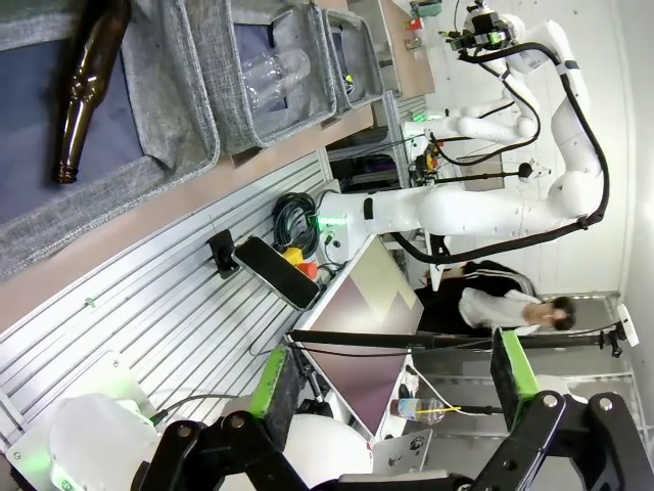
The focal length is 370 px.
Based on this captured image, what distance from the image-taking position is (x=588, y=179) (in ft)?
2.16

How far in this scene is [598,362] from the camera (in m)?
2.43

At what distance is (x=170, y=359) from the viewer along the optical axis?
558mm

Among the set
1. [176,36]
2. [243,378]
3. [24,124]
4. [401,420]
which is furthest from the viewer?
[401,420]

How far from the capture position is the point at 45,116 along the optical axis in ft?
0.85

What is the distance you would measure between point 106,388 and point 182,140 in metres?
0.36

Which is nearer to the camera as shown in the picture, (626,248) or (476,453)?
(476,453)

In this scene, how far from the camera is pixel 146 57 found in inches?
13.71

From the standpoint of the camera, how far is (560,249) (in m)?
3.15

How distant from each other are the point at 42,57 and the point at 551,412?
17.25 inches

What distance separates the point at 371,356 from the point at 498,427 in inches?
87.63

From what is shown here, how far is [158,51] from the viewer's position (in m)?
0.34

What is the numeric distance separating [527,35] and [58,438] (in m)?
1.21

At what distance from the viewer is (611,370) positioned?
229.1 cm

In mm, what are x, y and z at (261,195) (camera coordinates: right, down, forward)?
(-148, -123, 810)

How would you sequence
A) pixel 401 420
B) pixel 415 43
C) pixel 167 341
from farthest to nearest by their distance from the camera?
pixel 415 43
pixel 401 420
pixel 167 341

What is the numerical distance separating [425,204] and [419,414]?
2.668 feet

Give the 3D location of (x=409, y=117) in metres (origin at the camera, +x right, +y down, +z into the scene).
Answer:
(0.486, -0.797, 2.071)

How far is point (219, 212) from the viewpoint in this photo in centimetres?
68.9

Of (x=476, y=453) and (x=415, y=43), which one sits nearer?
(x=415, y=43)

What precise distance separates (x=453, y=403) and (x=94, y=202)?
315.1 cm

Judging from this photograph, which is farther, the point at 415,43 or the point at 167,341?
the point at 415,43

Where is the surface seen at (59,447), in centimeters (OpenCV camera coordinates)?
(-34.0, 24.9, 33.2)
